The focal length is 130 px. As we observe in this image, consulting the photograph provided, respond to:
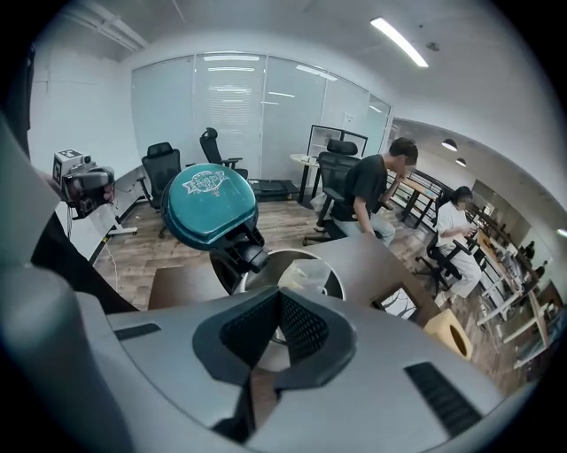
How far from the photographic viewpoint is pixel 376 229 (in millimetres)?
1022

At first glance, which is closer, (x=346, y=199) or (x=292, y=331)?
(x=292, y=331)

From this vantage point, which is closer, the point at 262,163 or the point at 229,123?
the point at 229,123

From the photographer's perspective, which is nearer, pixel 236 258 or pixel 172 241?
pixel 236 258

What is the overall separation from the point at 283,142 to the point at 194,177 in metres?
2.55

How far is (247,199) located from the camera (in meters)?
0.13

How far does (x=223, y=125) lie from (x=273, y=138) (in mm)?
866

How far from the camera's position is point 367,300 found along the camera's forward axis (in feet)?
0.97

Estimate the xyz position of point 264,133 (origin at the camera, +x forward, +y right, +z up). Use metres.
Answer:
(2.034, -0.303, 1.552)

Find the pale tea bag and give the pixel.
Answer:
(306, 274)

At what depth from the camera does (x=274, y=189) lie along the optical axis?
2.21 metres

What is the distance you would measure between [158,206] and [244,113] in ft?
6.06

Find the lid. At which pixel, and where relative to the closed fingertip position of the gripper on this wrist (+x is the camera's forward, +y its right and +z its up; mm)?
[208, 206], offset (-1, -55, 67)

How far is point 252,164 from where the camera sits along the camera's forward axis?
230.8cm

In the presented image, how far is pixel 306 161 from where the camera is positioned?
166.7cm

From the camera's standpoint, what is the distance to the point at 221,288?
0.955ft

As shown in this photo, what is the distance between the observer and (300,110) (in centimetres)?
192.3

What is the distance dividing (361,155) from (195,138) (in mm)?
2558

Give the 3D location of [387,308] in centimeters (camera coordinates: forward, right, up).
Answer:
(26.7, 28.1, -22.7)
